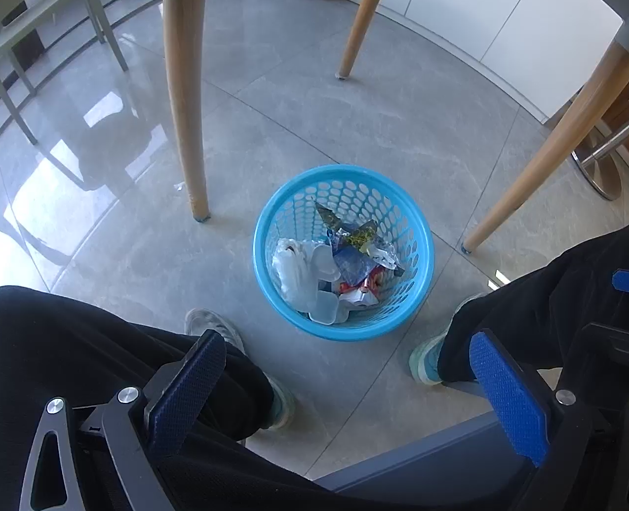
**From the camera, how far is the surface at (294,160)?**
75.8 cm.

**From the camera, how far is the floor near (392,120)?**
83.4 cm.

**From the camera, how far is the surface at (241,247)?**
67.7 cm.

